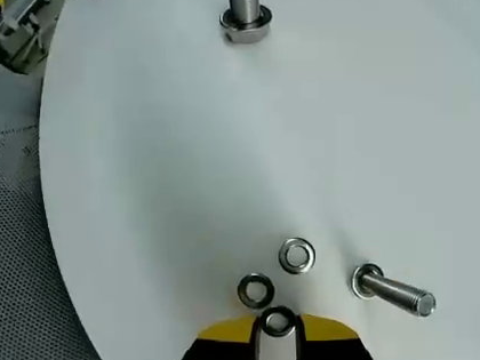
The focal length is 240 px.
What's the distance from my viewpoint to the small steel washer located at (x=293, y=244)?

12.7 centimetres

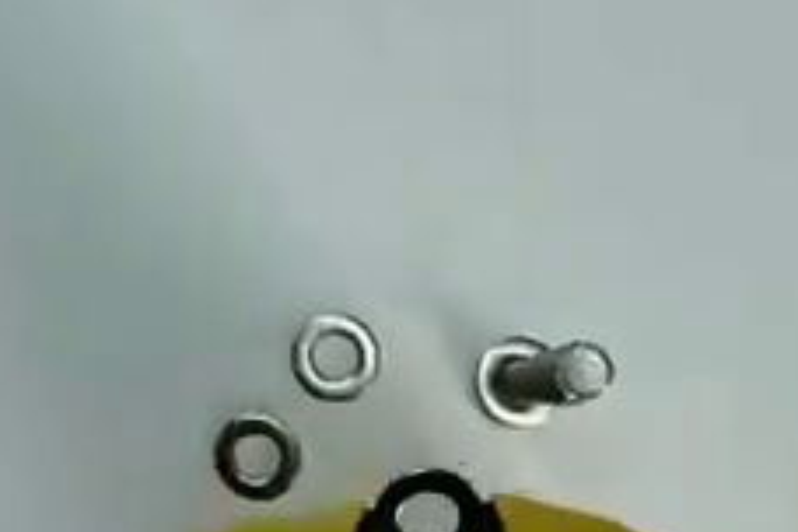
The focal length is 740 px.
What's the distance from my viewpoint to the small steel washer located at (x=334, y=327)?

16.4 centimetres

